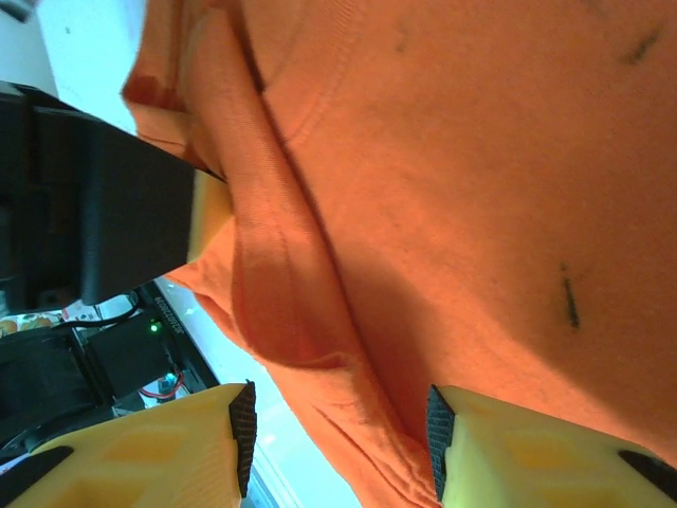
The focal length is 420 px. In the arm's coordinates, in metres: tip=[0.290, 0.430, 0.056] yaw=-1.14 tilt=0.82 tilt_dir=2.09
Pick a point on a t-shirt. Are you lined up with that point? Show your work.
T-shirt: pixel (450, 171)
Spot straight below the gripper: (438, 330)
Gap right in the image: about -0.002 m
Gap up in the image: about 0.045 m
Image right, in the arm's axes = (cos(yaw), sin(yaw)) = (cos(-1.14), sin(-1.14)) = (0.418, -0.909)
Image up, in the arm's axes = (-sin(yaw), cos(yaw)) = (0.909, 0.418)
Move = gap right * image right + gap up * image up = -0.002 * (0.418, -0.909) + 0.045 * (0.909, 0.418) = (0.040, 0.021) m
Target = tip + move = (0.290, 0.430) + (0.040, 0.021) = (0.330, 0.451) m
Distance to move = sqrt(0.040^2 + 0.021^2) = 0.045 m
Lined up (within 0.02 m)? 0.045 >= 0.02, so no
